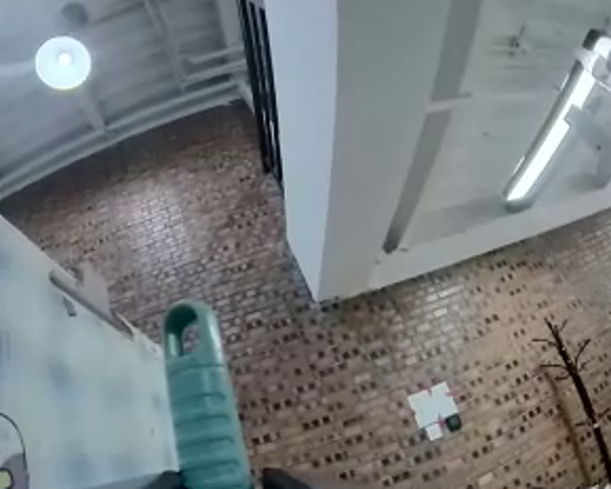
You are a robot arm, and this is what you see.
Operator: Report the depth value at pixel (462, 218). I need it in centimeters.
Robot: 287.7 cm.
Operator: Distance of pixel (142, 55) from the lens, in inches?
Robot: 127.0 in.
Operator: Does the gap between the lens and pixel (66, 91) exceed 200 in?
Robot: No.
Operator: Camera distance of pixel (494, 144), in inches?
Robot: 92.0 in.
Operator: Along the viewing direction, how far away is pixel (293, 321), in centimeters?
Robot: 223.6 cm.
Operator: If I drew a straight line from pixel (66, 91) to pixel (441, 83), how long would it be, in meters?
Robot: 3.847 m.
